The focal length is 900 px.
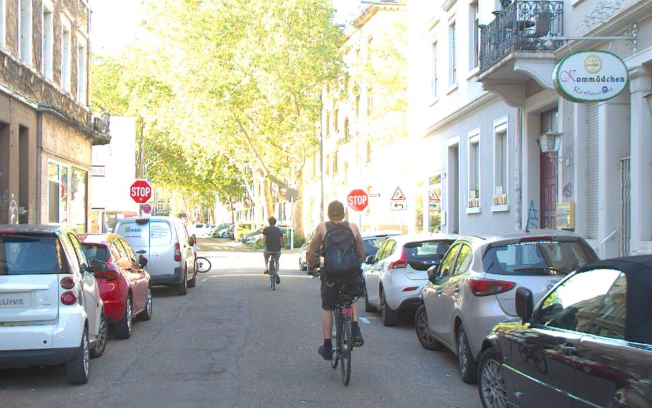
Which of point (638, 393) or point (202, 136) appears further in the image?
point (202, 136)

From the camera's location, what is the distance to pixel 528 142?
19.8m

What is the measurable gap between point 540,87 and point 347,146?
160 ft

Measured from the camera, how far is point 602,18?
14.1 m

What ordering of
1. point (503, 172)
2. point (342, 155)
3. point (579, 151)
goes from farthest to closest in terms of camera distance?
point (342, 155)
point (503, 172)
point (579, 151)

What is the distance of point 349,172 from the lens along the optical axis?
6632 centimetres

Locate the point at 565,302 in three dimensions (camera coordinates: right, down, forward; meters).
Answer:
(1.72, 0.68, 6.53)

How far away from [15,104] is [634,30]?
14608 mm

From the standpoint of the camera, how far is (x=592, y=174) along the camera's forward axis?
1657 centimetres

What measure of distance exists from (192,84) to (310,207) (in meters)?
14.9

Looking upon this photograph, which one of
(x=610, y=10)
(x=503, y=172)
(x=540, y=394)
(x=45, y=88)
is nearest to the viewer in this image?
(x=540, y=394)

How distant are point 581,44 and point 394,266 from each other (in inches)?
207

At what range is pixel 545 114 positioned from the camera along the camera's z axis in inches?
779

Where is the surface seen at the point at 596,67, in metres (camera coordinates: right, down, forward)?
(4.12, -1.99, 14.01)

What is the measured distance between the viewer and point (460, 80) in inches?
1031

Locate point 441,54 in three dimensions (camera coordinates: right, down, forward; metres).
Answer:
(3.66, -4.51, 28.77)

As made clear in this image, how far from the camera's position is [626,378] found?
490cm

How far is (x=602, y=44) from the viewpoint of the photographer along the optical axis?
51.4ft

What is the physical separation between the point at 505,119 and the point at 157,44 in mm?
44741

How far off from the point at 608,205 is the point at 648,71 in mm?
2352

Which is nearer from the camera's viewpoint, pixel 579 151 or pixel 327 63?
pixel 579 151

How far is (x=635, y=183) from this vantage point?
14.9 meters

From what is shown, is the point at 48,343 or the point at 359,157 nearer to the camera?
the point at 48,343
